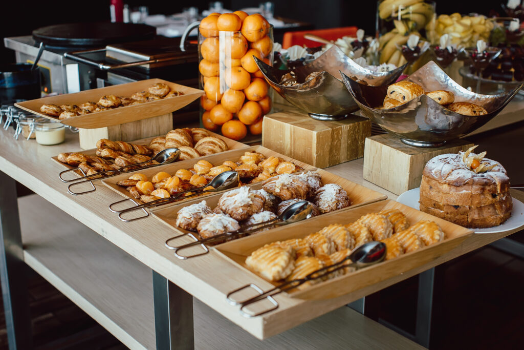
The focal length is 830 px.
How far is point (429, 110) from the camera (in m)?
1.60
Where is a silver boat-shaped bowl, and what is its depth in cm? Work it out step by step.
Position in the image: (325, 84)
Endpoints: (271, 86), (396, 80)
Size in pixels = sqrt((396 - 271)**2 + (86 - 80)**2) = 125 px
Physical size ~ 28.1 cm
Depth = focal length * physical size / size in pixels = 830 * 28.1 / 125 = 186.6 cm
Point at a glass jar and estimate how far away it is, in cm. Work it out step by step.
Position in the image: (235, 79)
Endpoints: (233, 138), (250, 17)
Size in pixels = sqrt((250 - 233)**2 + (138 - 17)**2) = 122 px
Physical size ~ 29.5 cm
Depth = focal length * physical size / size in pixels = 830 * 29.5 / 122 = 200.7 cm
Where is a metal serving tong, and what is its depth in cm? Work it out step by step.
Position in the image: (357, 259)
Endpoints: (232, 304), (384, 247)
Size in pixels = sqrt((384 - 232)**2 + (304 - 247)**2) = 162 px
Physical size ~ 26.0 cm
Depth = focal length * physical size / size in pixels = 830 * 26.0 / 162 = 133.2 cm
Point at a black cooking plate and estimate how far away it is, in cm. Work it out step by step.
Position in the image: (92, 34)
Endpoints: (33, 36), (156, 31)
Size in pixels = sqrt((156 - 33)**2 + (36 - 31)**2) = 123 px
Physical size ~ 39.0 cm
Depth = focal length * physical size / size in pixels = 830 * 39.0 / 123 = 263.2 cm
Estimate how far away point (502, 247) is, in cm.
311.9
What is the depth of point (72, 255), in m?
2.19
